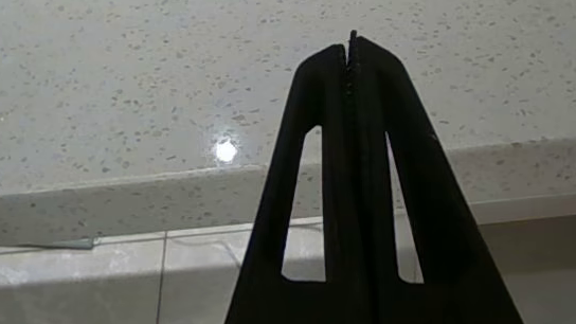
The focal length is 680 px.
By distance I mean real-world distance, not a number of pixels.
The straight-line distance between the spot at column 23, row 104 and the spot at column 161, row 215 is ten centimetres.
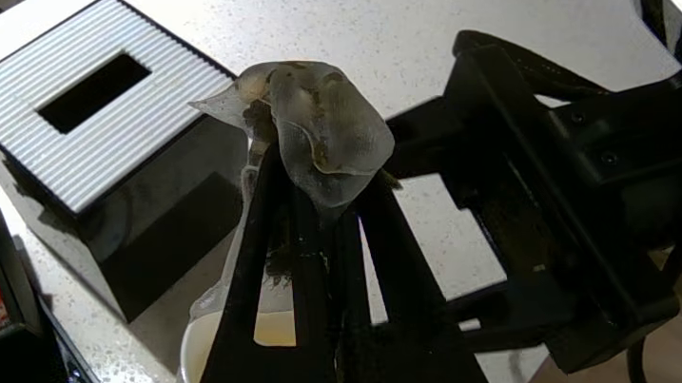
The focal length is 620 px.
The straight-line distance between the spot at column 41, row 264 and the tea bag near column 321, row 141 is forty-one centimetres.
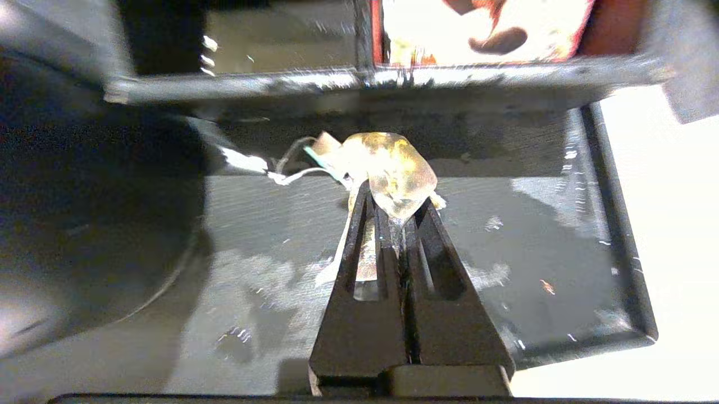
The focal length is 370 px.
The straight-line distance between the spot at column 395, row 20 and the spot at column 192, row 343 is seventeen centimetres.
